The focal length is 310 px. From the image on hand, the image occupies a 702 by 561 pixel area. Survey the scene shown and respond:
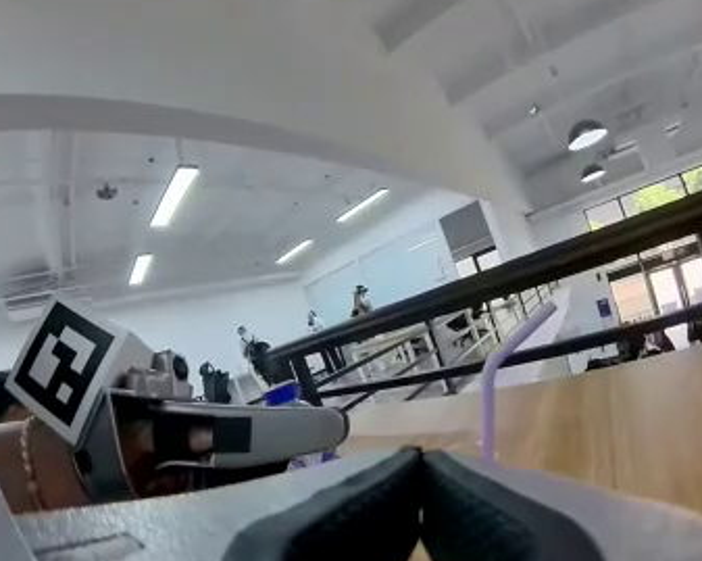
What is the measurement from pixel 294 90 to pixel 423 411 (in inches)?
84.91

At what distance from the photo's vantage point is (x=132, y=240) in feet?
17.052

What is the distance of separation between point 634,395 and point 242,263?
641.4cm

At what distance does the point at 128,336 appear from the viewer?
164mm

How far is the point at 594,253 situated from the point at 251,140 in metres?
1.929

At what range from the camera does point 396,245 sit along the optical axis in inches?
217.27

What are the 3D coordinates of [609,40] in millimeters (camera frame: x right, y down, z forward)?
(3292, -3360, 2796)

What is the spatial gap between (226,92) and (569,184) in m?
6.348

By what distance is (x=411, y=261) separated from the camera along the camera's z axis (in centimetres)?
535.0

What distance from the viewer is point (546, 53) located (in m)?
3.149

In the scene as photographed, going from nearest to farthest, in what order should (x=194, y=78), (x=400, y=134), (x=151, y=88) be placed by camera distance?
(x=151, y=88), (x=194, y=78), (x=400, y=134)

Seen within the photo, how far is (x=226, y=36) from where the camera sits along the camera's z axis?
171.0 cm

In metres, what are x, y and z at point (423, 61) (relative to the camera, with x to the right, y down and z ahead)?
(0.811, -2.749, 3.447)

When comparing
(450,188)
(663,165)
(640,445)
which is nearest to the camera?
(640,445)

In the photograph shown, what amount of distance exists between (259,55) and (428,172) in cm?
188.2

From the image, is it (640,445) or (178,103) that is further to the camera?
(178,103)

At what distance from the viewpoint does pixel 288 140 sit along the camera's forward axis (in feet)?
6.529

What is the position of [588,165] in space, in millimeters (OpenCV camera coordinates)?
(4473, -2309, 4848)

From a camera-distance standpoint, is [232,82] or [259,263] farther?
[259,263]

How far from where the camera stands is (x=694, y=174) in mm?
3736

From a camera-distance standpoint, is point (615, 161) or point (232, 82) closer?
point (232, 82)

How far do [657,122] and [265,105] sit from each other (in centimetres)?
644.4

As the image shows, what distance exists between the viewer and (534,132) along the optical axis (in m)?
4.661
